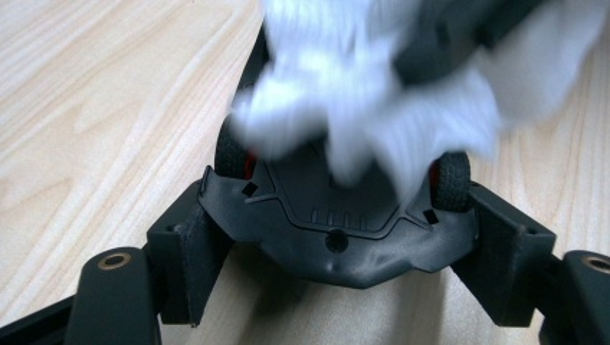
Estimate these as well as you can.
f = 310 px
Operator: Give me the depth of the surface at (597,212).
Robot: 115 mm
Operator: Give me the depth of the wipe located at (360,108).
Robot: 63 mm
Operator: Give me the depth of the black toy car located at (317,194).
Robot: 70 mm
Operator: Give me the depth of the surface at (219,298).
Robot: 98 mm
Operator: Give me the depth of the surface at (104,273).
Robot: 57 mm
